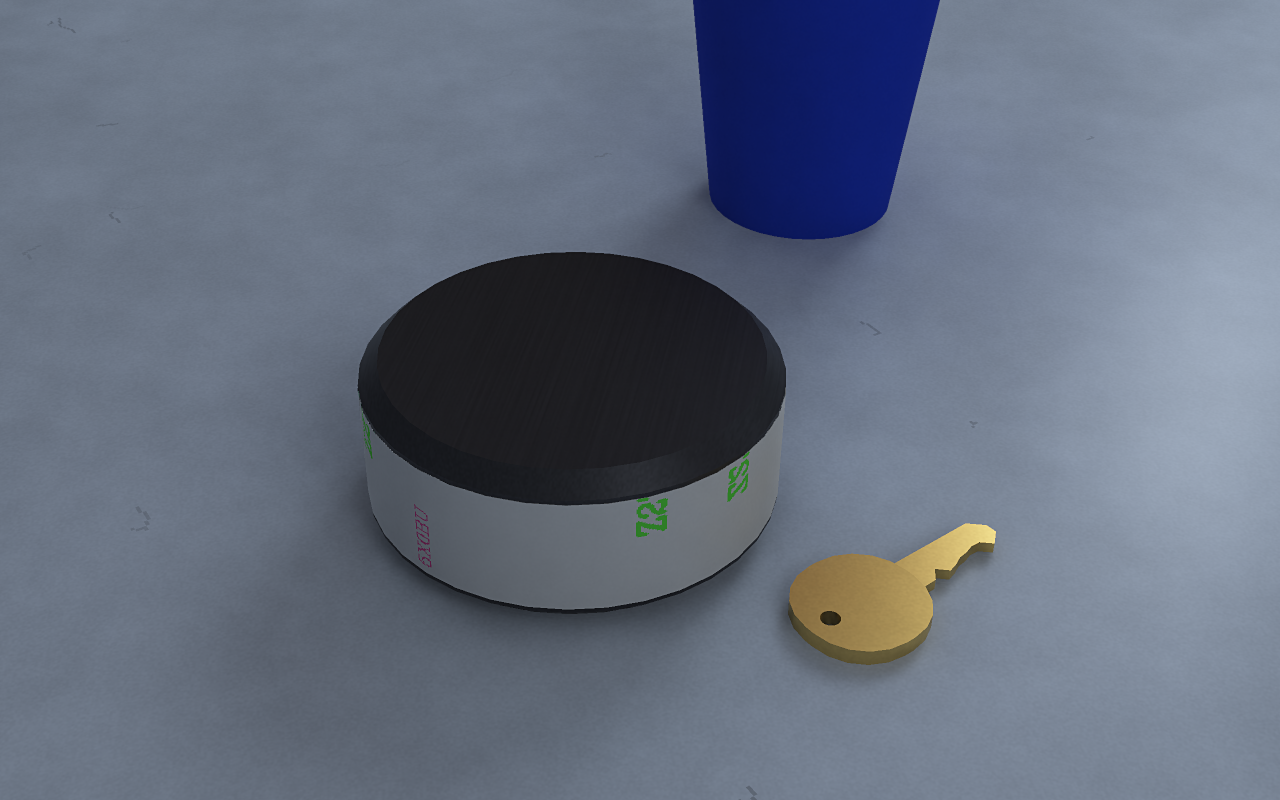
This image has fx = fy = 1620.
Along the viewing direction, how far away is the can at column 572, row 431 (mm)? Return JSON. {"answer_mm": 298}
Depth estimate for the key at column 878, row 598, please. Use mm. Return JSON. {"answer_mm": 309}
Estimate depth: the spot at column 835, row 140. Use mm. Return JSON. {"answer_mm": 407}
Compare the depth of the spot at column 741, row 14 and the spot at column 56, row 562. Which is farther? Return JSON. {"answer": "spot at column 741, row 14"}
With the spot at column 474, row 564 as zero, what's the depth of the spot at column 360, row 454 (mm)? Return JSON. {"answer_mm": 48}
